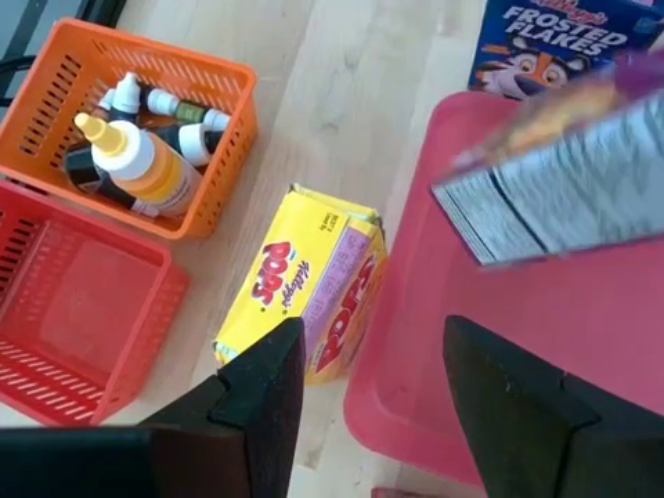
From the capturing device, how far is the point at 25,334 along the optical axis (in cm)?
30.9

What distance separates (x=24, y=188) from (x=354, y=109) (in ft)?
0.712

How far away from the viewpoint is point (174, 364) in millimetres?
291

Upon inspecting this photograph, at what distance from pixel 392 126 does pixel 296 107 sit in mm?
70

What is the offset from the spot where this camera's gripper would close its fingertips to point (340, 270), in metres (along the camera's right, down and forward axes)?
(-0.006, -0.012, 0.053)

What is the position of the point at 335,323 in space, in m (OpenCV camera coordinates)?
(0.001, 0.032, 0.196)

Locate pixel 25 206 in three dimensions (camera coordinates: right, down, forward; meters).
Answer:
(-0.206, -0.028, 0.298)

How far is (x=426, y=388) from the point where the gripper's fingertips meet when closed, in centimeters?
17.5

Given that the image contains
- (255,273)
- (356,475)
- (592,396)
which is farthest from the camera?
(356,475)

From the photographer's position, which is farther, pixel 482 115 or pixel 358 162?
pixel 358 162

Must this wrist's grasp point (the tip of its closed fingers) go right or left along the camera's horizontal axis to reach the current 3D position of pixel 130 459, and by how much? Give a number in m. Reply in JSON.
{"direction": "left", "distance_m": 0.026}

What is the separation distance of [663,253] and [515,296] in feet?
0.293

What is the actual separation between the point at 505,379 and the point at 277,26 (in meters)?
0.332

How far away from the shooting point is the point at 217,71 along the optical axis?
278 millimetres

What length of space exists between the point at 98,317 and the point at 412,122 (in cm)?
25.3

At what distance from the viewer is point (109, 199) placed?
0.291 m

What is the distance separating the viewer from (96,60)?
31.9 centimetres

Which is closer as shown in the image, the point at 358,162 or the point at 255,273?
the point at 255,273

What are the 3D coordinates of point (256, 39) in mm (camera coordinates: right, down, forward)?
(-57, -158, 338)

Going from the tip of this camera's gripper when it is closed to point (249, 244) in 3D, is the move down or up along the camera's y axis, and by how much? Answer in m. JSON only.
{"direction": "up", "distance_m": 0.023}

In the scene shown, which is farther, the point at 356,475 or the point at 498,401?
the point at 356,475

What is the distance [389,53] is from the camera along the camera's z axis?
320mm

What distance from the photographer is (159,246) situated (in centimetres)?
24.8

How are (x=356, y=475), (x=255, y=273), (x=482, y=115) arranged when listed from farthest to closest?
(x=356, y=475)
(x=482, y=115)
(x=255, y=273)

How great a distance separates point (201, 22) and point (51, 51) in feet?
0.360

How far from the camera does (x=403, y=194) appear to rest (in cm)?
29.5

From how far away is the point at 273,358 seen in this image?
3.17 inches
